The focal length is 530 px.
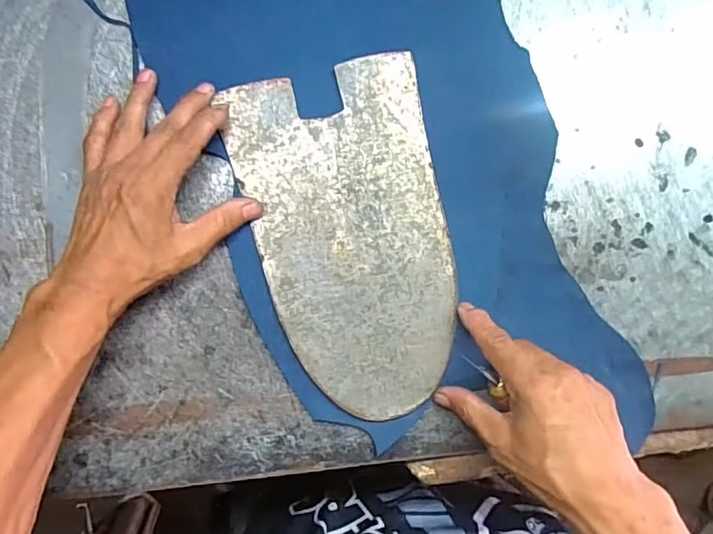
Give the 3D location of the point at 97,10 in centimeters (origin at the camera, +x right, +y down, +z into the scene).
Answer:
(-19.0, -18.8, 38.5)

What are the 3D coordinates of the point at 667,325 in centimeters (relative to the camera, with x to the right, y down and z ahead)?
(24.6, 4.6, 41.6)

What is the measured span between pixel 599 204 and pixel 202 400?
34.3 centimetres

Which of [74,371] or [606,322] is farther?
[606,322]

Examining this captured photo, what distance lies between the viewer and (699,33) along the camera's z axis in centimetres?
43.8

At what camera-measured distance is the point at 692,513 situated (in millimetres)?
1429

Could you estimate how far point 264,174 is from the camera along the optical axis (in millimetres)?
390

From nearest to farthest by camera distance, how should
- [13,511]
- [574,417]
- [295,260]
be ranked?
[13,511]
[574,417]
[295,260]

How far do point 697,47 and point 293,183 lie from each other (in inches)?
14.03

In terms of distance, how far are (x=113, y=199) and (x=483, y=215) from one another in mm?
266

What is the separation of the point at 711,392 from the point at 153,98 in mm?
482

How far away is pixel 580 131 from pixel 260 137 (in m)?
0.255

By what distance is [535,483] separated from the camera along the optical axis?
324mm

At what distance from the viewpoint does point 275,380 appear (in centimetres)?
38.9

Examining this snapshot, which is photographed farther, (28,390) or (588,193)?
(588,193)

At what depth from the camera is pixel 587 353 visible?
0.402 m

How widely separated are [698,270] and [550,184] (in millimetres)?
138

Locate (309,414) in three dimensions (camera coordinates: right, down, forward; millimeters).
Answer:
(-34, 109, 389)

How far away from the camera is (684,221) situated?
42.4cm

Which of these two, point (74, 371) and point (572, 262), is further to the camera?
point (572, 262)

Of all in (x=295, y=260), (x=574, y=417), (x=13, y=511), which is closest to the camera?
(x=13, y=511)

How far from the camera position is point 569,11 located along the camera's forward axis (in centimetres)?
43.0

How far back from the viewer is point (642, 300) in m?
0.418
